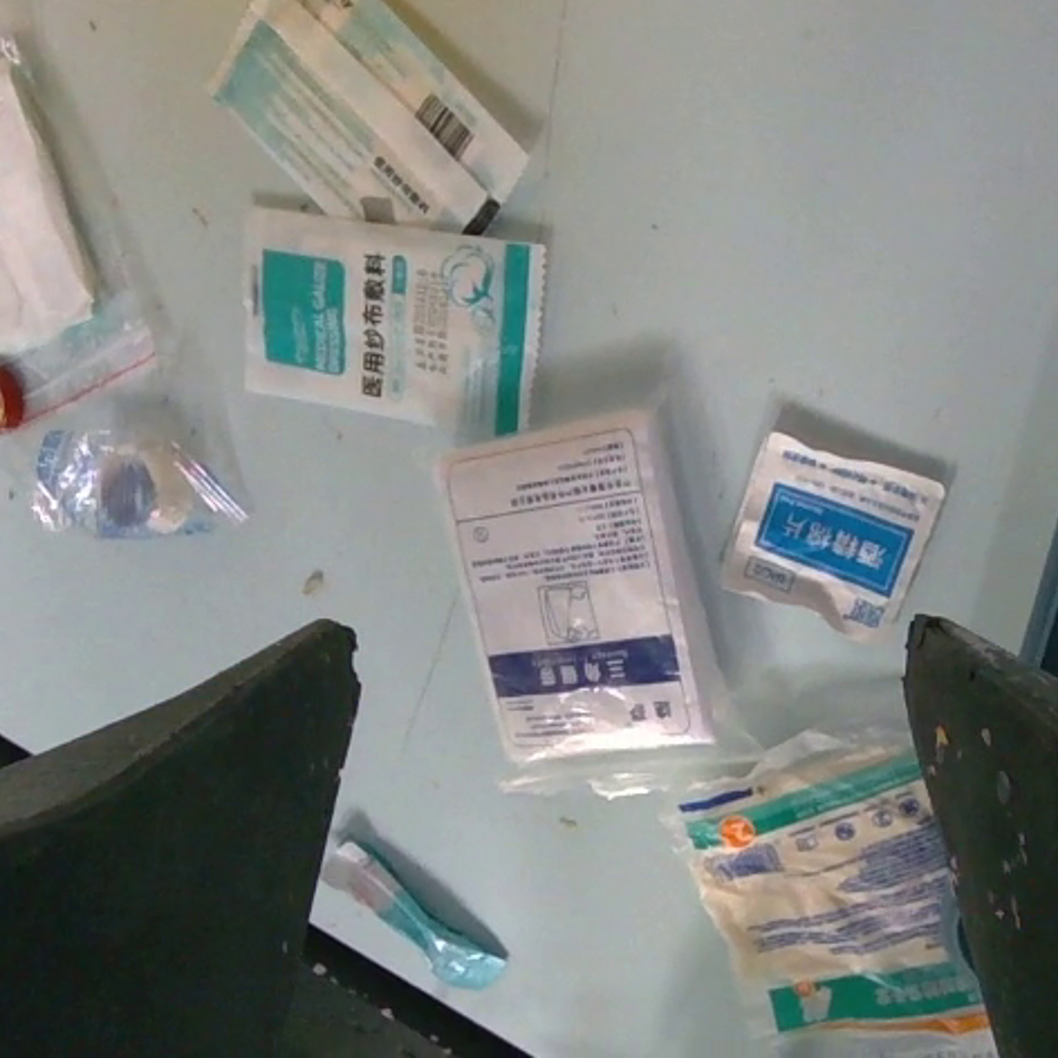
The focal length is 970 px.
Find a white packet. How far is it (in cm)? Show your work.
Pixel: (581, 577)
Edges: (543, 430), (619, 751)
Size in the image = √((619 - 543)² + (751 - 430)²) = 330 px
Physical size ≈ 9.5 cm
Distance from the camera = focal length · physical size / size in the image = 970 · 9.5 / 330 = 27.9 cm
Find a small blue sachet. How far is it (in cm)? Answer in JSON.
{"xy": [834, 532], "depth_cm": 26.5}
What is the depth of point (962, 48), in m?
0.230
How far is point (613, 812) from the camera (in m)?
0.312
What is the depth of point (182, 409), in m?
0.334
